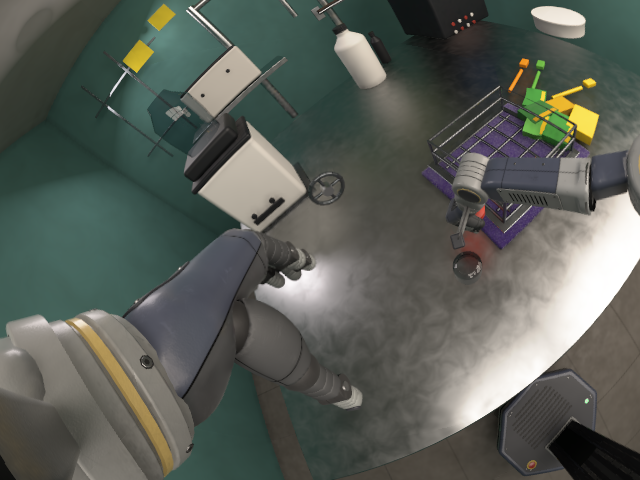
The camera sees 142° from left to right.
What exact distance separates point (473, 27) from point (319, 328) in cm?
186.8

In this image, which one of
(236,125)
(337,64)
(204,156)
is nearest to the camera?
(204,156)

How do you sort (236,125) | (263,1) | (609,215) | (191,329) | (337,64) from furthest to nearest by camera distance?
(337,64) > (263,1) > (236,125) > (609,215) > (191,329)

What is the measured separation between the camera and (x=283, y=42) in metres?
1.77

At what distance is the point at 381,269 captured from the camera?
2.391 feet

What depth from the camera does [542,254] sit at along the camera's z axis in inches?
18.55

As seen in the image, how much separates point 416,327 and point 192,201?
8.523ft

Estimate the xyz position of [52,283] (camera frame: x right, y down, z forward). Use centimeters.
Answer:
(-156.1, 25.4, 90.2)

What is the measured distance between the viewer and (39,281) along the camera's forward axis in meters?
0.82

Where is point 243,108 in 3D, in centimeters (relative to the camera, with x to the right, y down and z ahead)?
(-70.2, -120.7, 208.1)

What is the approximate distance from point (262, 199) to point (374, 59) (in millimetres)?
933

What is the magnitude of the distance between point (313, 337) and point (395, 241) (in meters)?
0.38

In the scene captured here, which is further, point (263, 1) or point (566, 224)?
point (263, 1)

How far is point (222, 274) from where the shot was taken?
0.10 metres

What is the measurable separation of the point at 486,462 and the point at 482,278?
3.931 feet

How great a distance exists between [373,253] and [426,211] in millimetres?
207

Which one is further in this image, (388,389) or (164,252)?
(164,252)

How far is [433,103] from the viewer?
0.91m

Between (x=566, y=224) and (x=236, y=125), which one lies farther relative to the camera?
(x=236, y=125)

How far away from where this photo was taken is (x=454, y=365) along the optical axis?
1.626ft

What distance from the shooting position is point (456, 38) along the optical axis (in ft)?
3.40

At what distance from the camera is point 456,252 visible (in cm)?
61.9

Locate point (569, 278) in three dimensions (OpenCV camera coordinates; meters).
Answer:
(0.595, 0.092, 0.404)
